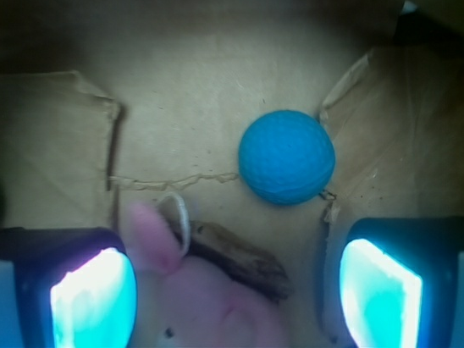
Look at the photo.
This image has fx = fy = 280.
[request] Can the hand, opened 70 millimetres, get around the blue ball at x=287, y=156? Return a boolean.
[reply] true
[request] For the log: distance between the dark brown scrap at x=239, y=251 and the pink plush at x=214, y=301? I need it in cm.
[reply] Close to 2.4 centimetres.
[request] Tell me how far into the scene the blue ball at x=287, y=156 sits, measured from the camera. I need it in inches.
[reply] The camera is 4.3 inches from the blue ball at x=287, y=156.
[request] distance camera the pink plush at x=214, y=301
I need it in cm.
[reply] The camera is 10.5 centimetres from the pink plush at x=214, y=301.
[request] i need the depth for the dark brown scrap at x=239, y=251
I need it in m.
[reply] Roughly 0.122 metres from the viewpoint.
